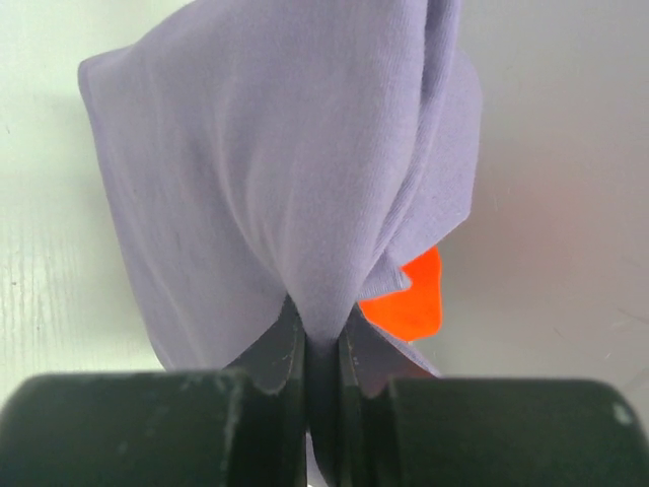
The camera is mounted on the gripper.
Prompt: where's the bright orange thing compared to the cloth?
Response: the orange thing is partly hidden behind the purple cloth, poking out on its right side.

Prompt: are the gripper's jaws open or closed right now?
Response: the gripper is closed, pinching the fabric between its jaws.

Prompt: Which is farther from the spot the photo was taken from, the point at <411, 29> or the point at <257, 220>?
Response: The more distant is the point at <257, 220>.

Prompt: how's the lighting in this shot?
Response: bright, a bit washed out

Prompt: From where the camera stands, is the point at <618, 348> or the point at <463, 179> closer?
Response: Closer: the point at <463, 179>

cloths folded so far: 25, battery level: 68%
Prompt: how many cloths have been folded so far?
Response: 25 cloths have been folded so far.

